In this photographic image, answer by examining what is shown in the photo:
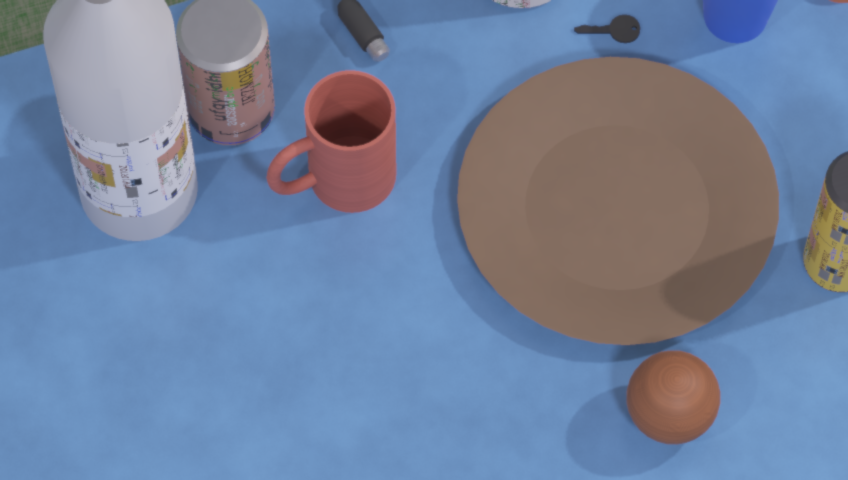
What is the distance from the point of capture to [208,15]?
206.0cm

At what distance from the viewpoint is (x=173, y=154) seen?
2029 mm

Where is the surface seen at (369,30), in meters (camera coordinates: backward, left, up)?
(-2.173, 0.041, 0.159)

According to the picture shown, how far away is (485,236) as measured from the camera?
82.77 inches

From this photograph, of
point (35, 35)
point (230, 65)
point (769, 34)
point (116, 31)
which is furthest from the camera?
point (35, 35)

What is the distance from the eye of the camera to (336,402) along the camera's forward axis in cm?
206.1

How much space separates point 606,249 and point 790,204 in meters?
0.144

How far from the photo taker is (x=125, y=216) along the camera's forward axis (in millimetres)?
2080

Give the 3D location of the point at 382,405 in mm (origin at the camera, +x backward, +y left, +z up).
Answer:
(-2060, 30, -119)

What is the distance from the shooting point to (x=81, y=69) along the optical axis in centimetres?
190.1

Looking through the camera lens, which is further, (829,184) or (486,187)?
(486,187)

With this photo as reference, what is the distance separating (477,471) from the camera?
2039mm

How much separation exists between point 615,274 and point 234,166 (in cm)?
29.7

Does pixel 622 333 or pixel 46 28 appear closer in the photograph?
pixel 46 28

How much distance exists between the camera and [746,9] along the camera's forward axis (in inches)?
83.86

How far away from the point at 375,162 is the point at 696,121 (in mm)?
255

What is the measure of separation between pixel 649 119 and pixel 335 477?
1.208ft

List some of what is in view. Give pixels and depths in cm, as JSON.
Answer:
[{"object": "key", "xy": [615, 29], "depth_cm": 219.2}, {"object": "can", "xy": [226, 69], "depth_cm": 204.4}]
